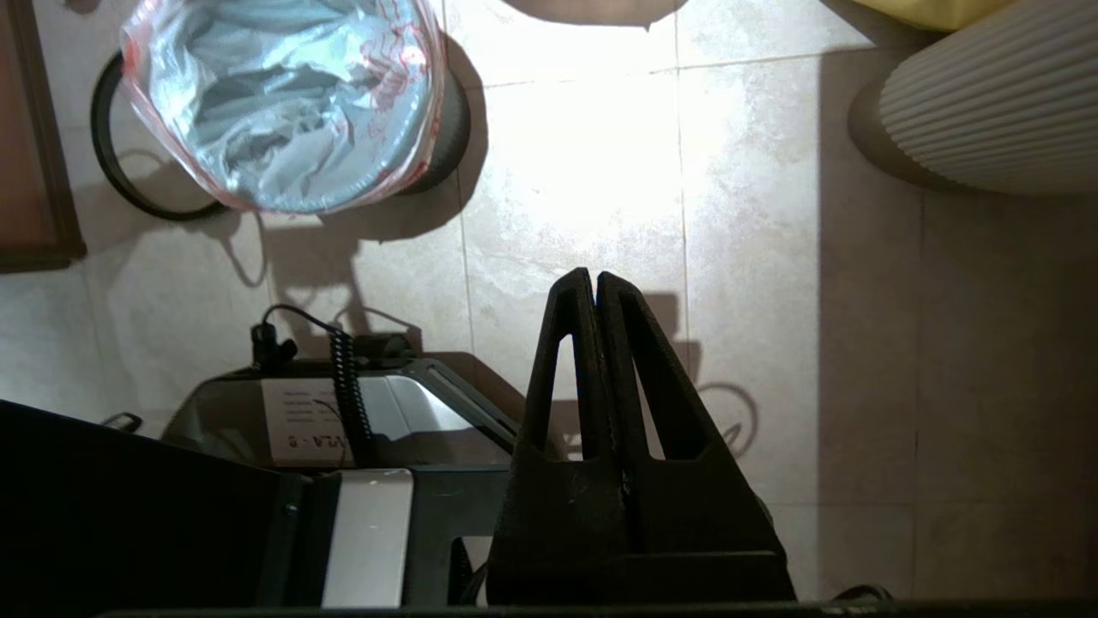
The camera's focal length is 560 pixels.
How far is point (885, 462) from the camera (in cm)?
74.5
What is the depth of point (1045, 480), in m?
0.719
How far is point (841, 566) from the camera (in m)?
0.774
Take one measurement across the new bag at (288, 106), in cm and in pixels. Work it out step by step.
Real span ~ 28.8 cm
Edges: (134, 106), (441, 106)
Span in pixels = 441 - 134 = 307 px
